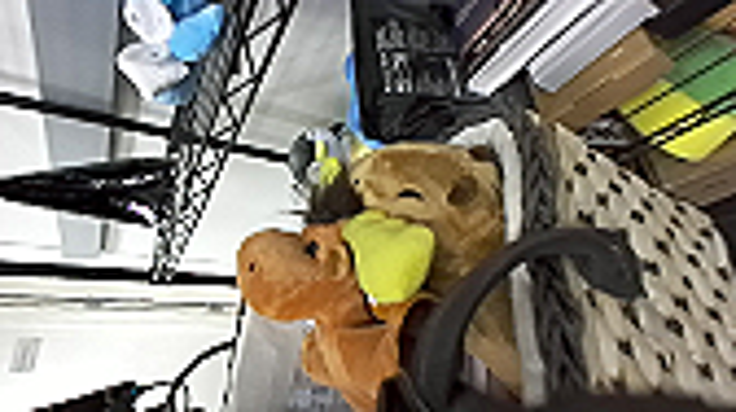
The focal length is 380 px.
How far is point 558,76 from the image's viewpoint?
44.0 centimetres

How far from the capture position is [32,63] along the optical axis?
701 mm

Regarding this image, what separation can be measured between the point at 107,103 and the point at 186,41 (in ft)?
1.652

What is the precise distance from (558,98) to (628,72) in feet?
0.242

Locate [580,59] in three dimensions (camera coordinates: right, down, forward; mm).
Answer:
(246, -165, 418)

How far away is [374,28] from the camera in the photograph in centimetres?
50.3

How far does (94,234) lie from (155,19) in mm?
1125

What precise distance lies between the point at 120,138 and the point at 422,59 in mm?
764

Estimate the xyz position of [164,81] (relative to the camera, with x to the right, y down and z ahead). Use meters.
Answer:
(-0.203, -0.135, 0.401)

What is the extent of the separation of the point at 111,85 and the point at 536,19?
727 millimetres

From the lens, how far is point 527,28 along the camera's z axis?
1.353 feet

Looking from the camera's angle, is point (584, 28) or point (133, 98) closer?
point (584, 28)

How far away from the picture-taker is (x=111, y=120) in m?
0.767

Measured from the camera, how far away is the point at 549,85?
0.451m

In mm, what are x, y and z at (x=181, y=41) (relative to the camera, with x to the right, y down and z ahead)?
(-174, -166, 377)

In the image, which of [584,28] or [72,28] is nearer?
[584,28]

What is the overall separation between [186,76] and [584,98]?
44.8 cm

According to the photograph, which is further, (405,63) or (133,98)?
(133,98)

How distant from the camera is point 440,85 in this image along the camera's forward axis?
1.572 feet

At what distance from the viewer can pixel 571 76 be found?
439 millimetres

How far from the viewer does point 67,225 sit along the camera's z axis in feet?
3.873
